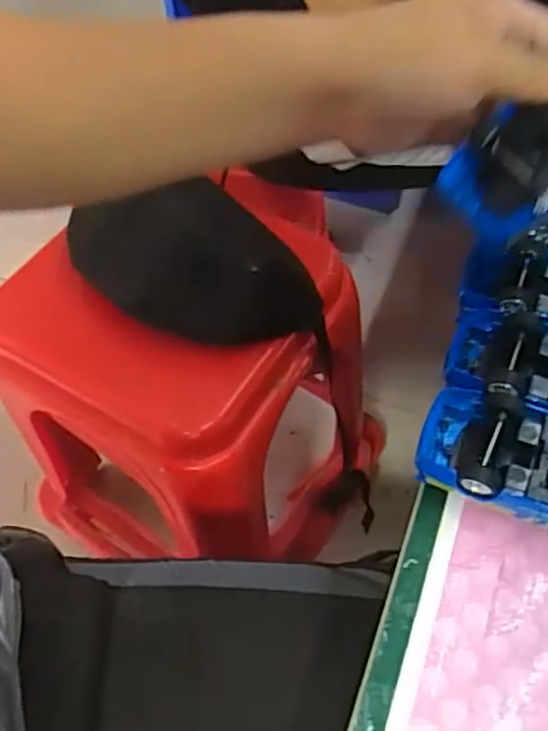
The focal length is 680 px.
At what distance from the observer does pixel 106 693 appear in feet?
1.396

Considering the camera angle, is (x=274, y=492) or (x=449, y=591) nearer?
(x=449, y=591)

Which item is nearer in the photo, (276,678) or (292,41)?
(292,41)

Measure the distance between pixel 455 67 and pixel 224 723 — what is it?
0.400 metres

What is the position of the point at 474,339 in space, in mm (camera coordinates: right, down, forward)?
(116, -15, 385)

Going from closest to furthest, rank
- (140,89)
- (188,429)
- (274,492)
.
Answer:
(140,89) → (188,429) → (274,492)

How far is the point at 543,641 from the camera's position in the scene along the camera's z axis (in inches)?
12.16

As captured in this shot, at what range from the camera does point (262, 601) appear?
466 millimetres

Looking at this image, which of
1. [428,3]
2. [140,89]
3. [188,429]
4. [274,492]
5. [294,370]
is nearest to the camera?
[428,3]

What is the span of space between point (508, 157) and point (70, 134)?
0.221 m

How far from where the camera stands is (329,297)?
73.4cm

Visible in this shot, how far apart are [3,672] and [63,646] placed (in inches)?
1.71

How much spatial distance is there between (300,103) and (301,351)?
1.199 feet

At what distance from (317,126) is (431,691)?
10.65 inches

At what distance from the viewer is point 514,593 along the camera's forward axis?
12.64 inches

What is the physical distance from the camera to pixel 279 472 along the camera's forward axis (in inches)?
45.28

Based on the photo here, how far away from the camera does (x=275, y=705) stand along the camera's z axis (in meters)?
0.442

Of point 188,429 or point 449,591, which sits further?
point 188,429

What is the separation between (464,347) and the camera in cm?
38.7

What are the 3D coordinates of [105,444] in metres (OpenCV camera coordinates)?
(-0.157, 0.074, 0.658)

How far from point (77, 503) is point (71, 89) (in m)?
0.697

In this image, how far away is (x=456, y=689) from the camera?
0.300 meters

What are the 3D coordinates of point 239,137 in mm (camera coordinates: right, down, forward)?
(-17, -114, 346)
